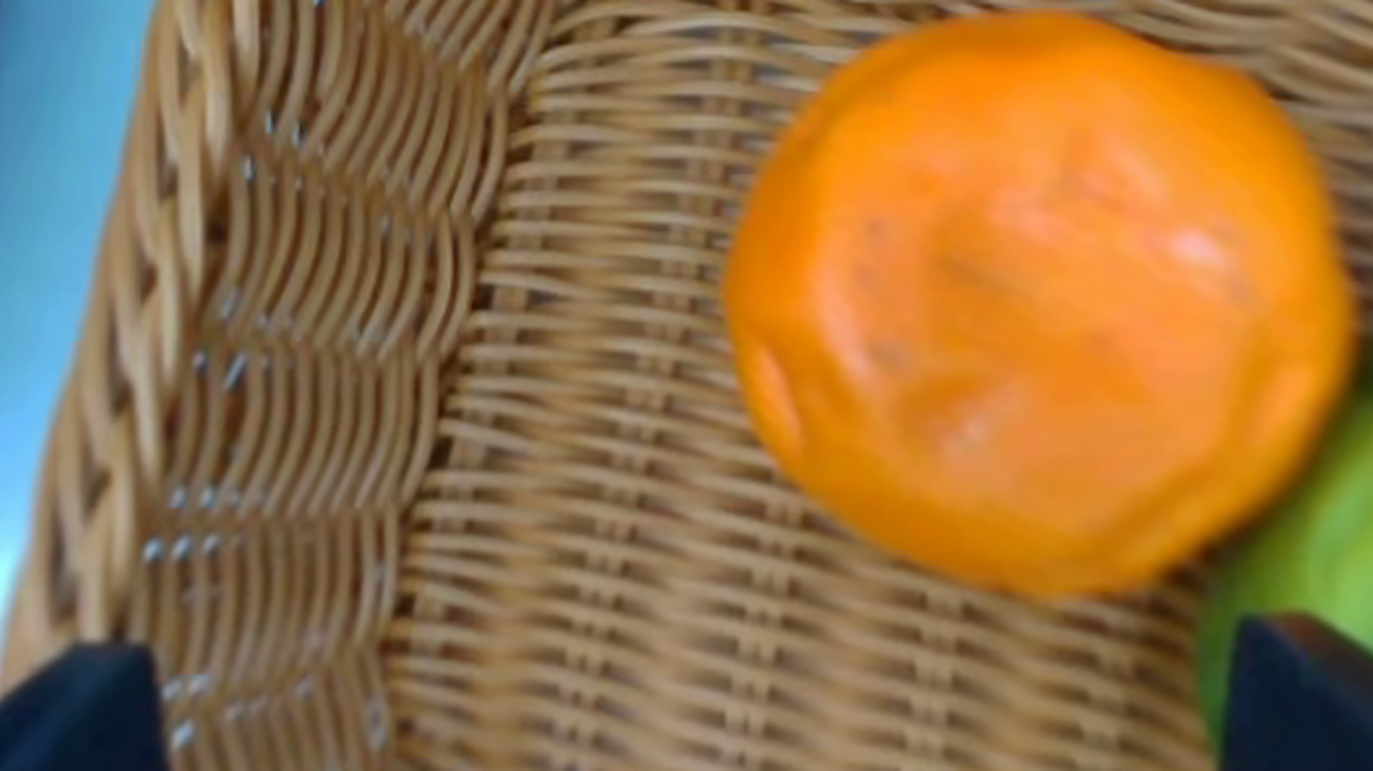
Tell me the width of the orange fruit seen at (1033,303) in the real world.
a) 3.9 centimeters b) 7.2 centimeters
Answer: b
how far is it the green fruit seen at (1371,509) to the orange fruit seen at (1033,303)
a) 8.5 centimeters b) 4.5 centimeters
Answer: b
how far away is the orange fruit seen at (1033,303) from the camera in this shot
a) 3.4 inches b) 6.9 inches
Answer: b
